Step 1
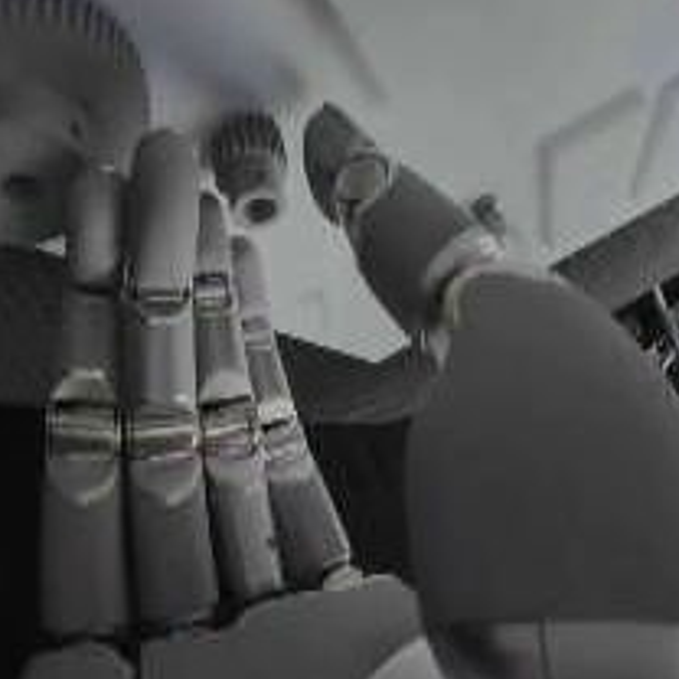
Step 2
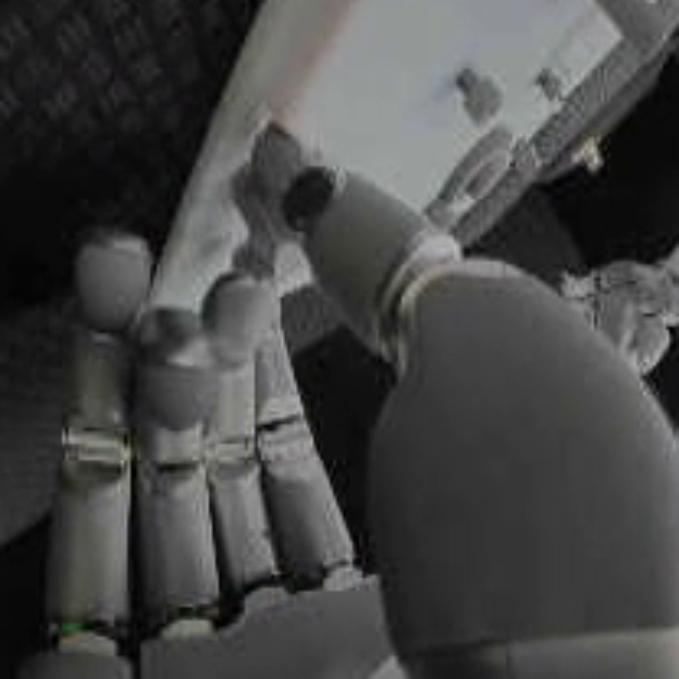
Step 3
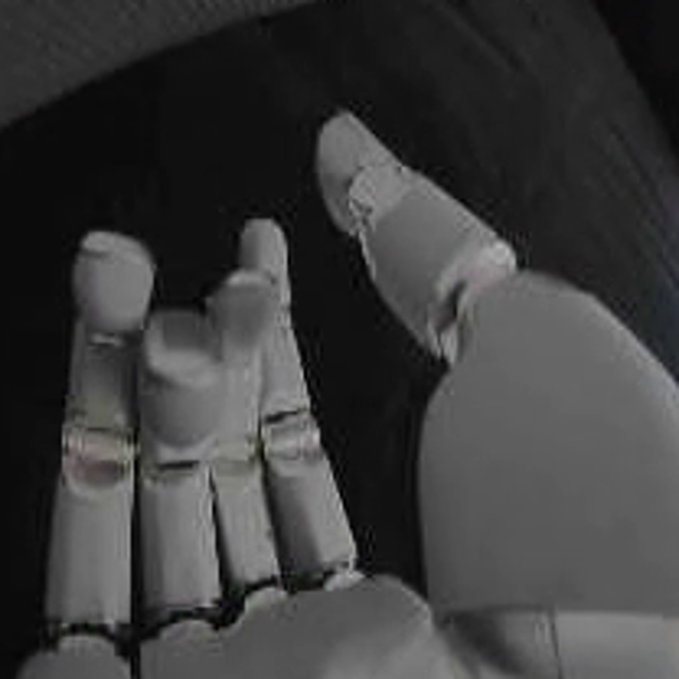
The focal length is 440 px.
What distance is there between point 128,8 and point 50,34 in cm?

The distance is about 5.3 cm.

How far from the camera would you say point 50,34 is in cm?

Somewhere near 19.2 cm.

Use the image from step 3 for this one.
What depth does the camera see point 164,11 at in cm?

Approximately 25.3 cm.

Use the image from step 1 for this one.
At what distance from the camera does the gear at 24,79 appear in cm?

Its depth is about 6.5 cm.

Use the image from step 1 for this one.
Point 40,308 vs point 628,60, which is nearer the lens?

Point 628,60, it seems.

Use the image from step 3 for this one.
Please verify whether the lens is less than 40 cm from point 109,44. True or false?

true

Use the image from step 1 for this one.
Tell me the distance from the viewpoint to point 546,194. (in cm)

The depth is 20.2 cm.

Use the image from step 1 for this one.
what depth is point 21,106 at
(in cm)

6.7 cm or so.

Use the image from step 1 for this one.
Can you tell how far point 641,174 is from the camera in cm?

21.6 cm, roughly.

